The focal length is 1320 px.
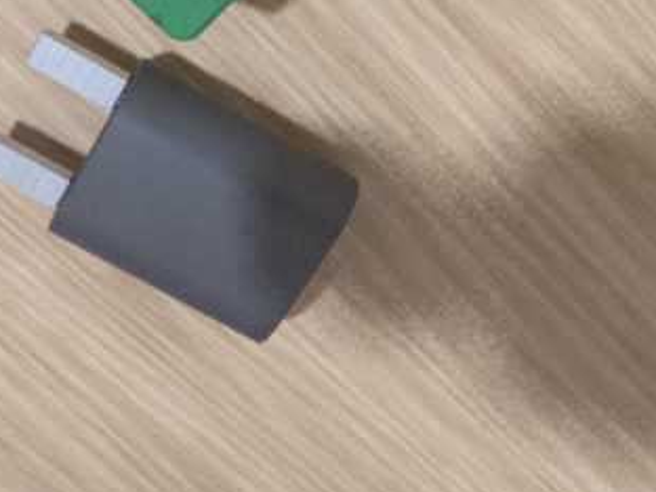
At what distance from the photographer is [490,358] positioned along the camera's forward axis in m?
0.263

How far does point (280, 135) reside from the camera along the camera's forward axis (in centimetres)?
23.5

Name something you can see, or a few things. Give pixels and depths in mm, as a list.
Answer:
- plug (183, 190): 227 mm

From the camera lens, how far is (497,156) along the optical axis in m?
0.244

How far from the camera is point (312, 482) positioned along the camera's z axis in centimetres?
27.6
